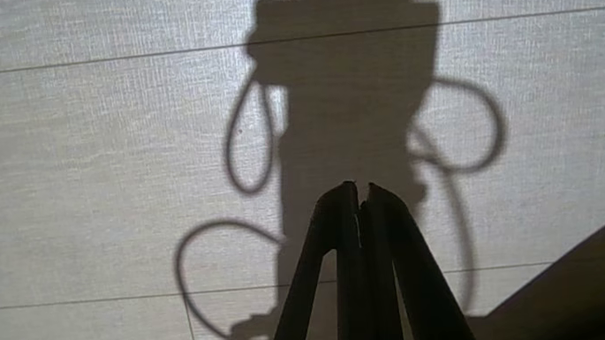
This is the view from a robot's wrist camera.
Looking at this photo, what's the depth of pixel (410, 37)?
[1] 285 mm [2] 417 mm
2

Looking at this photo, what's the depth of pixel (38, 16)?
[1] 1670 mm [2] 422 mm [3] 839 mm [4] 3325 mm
2

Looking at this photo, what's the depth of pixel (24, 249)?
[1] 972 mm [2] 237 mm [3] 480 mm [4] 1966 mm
3

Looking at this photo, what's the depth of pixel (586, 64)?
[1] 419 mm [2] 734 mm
1

